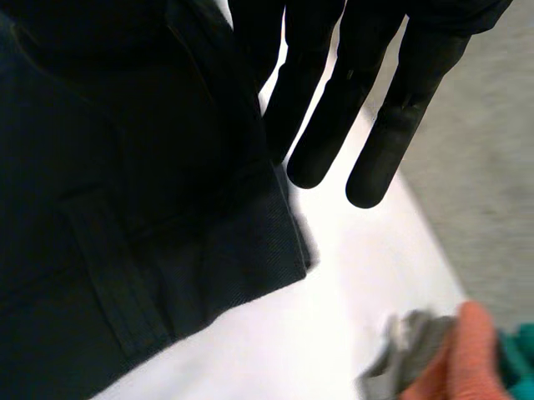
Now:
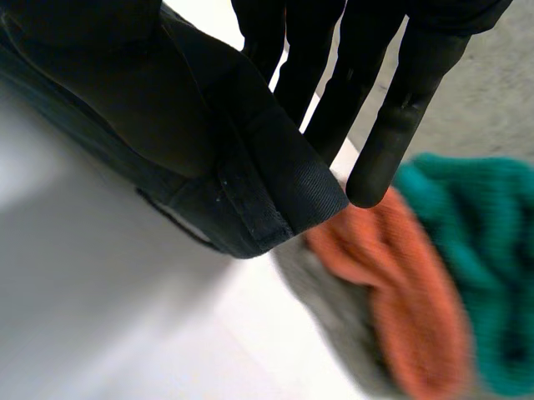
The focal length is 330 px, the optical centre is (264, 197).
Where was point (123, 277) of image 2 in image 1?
out of view
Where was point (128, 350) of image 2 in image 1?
out of view
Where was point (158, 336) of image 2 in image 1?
out of view
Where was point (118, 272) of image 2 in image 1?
out of view
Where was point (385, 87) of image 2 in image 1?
[489, 213]
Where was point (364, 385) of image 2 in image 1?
out of view
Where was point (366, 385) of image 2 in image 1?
out of view
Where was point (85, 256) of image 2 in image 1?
out of view
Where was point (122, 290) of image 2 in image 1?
out of view
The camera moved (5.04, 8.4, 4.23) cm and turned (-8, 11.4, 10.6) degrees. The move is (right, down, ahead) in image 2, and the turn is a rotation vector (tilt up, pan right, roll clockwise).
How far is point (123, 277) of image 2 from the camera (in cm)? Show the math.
Match in image 1: out of view, so can't triangulate
Estimated depth ≈ 18.2 cm
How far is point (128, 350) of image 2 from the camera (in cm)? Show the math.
Match in image 1: out of view, so can't triangulate
Estimated depth ≈ 16.6 cm
